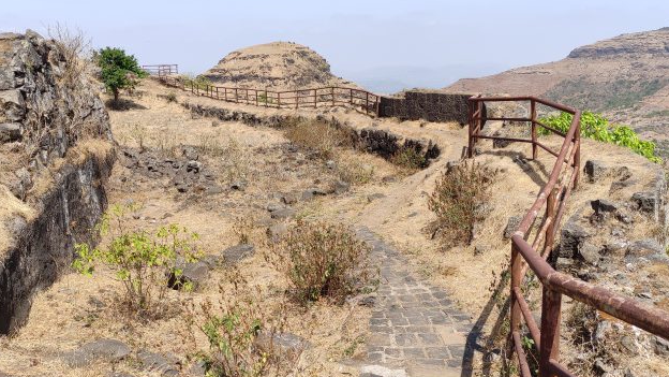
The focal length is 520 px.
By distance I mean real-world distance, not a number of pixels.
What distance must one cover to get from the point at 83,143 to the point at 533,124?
32.5 ft

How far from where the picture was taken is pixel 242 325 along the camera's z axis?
5179 millimetres

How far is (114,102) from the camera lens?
26.6 metres

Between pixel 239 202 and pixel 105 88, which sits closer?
pixel 239 202

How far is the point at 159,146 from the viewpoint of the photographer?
18.9 meters

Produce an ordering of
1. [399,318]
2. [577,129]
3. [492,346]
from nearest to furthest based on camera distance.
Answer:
[492,346]
[399,318]
[577,129]

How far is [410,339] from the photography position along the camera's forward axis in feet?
18.1

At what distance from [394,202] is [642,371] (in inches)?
340

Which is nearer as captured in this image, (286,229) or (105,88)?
(286,229)

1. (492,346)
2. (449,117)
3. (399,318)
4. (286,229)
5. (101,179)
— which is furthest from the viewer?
(449,117)

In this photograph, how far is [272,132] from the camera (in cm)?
2278

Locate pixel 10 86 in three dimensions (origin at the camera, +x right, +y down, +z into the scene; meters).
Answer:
(-5.66, -1.78, 9.11)

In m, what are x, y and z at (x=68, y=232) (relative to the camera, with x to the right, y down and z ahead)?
(-4.57, 0.75, 8.93)

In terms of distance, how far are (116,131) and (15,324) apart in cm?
1632

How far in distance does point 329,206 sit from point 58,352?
27.6 ft

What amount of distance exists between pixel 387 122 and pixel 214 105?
433 inches

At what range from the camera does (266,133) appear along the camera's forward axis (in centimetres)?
2253

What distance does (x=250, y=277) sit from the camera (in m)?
8.34

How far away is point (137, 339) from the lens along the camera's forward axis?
5.81 m

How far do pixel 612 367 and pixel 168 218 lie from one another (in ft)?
34.5

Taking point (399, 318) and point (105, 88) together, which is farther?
point (105, 88)

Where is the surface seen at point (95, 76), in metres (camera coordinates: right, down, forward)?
(-12.52, -5.85, 27.37)

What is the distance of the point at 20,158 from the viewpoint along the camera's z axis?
27.1ft
